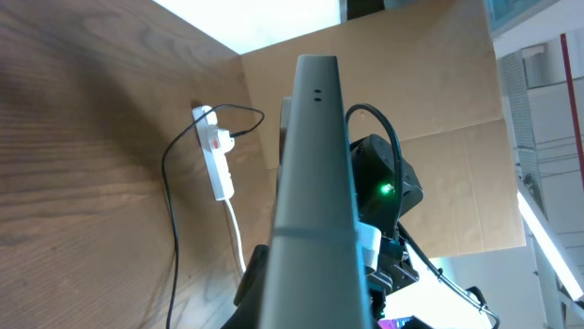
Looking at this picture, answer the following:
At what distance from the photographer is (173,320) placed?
0.455m

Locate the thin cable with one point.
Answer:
[175,235]

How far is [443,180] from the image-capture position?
37.10 inches

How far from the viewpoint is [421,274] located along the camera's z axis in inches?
12.35

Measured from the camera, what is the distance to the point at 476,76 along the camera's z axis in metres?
0.885

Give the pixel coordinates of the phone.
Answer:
(314, 175)

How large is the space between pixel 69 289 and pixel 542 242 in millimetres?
3222

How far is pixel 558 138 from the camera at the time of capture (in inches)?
99.62

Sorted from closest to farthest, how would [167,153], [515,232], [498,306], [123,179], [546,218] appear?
1. [123,179]
2. [167,153]
3. [515,232]
4. [546,218]
5. [498,306]

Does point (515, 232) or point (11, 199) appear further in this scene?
point (515, 232)

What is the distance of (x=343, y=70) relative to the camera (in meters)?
0.971

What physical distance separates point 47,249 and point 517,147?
11.782 feet

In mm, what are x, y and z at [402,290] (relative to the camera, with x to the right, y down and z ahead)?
(111, 127, 302)

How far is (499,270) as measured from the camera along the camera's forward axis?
308.9cm

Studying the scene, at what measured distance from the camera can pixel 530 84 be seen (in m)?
2.697

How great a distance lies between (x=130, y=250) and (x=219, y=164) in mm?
288

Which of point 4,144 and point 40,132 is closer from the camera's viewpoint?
point 4,144

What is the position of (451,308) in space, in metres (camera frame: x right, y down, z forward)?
(0.173, 0.157, 0.325)

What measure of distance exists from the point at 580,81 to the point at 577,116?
27.1cm
